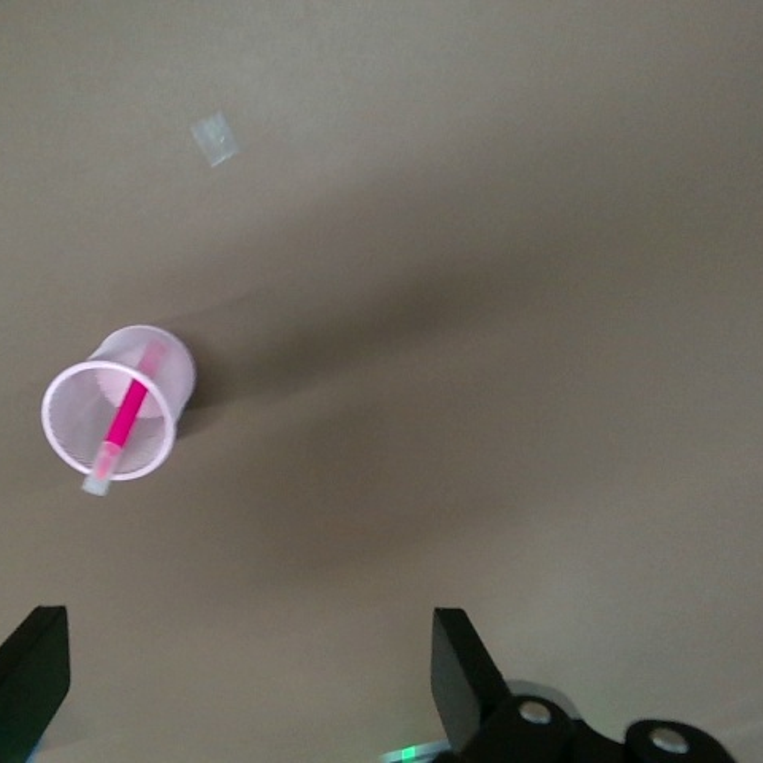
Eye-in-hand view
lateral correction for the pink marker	left
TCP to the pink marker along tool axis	255 millimeters
